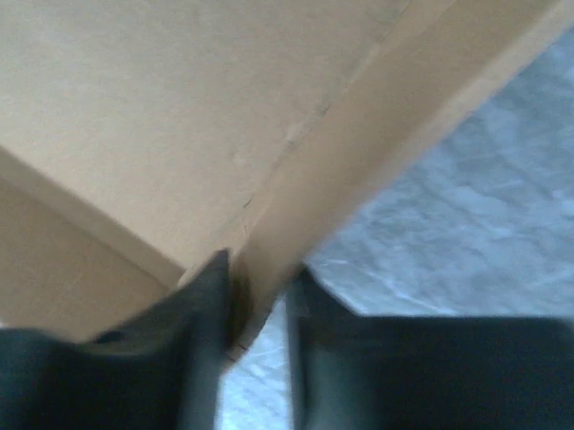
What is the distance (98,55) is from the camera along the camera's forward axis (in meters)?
0.15

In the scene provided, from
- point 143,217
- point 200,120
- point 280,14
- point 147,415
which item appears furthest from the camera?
point 143,217

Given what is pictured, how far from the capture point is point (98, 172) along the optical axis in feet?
0.57

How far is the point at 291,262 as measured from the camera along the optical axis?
0.12 m

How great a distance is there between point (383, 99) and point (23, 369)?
5.07 inches

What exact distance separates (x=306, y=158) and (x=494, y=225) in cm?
7.8

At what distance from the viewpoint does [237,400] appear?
230mm

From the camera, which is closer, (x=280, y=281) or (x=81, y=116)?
(x=280, y=281)

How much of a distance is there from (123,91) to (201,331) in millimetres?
103

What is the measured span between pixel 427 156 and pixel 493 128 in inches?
0.94

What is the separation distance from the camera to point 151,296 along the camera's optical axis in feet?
0.61

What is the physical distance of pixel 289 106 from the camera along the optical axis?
0.490ft

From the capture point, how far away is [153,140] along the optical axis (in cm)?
16.3

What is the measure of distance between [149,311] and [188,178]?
0.09 m

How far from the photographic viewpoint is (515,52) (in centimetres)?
12.5

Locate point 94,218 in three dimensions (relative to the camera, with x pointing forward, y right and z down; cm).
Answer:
(18.3, -8.7, 0.2)

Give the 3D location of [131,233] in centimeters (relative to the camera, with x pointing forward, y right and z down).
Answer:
(18.6, -7.1, 0.9)

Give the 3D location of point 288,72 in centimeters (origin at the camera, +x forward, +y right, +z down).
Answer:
(14.4, 0.0, -5.0)

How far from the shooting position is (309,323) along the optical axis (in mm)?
81

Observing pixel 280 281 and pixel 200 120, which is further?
pixel 200 120

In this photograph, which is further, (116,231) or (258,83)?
(116,231)

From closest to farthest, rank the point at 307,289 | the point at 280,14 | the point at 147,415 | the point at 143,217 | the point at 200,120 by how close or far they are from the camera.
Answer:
the point at 147,415
the point at 307,289
the point at 280,14
the point at 200,120
the point at 143,217

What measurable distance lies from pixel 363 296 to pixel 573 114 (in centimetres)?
10.5
